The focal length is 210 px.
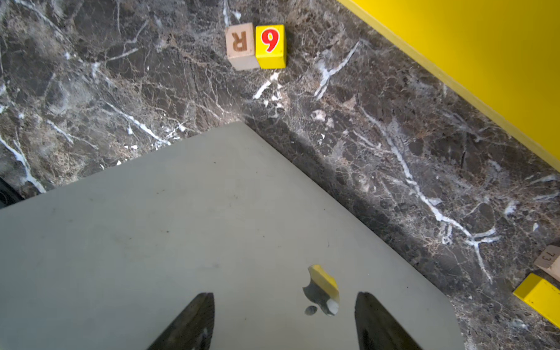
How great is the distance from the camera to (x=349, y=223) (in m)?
0.22

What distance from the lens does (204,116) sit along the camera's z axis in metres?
0.26

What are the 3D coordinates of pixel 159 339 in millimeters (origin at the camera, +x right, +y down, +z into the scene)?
(-38, 49, 65)

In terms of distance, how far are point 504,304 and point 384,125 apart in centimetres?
23.0

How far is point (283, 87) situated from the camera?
244mm

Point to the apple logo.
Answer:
(322, 297)

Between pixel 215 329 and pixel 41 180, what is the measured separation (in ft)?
1.18

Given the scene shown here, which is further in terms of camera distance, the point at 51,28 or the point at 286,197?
the point at 51,28

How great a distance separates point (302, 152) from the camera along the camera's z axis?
9.65 inches

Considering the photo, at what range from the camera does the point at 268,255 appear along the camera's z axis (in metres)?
0.15

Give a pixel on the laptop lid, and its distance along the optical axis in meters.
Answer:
(180, 232), 0.129 meters

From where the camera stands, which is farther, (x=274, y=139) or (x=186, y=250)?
(x=274, y=139)

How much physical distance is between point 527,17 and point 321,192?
0.25 m

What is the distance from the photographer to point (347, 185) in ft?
0.79

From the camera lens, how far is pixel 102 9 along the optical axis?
0.27m

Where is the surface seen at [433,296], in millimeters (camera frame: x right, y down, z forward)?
(162, 119, 215)

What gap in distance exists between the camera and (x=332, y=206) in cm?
22.7

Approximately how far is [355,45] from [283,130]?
0.379 feet

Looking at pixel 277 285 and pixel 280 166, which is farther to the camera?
pixel 280 166
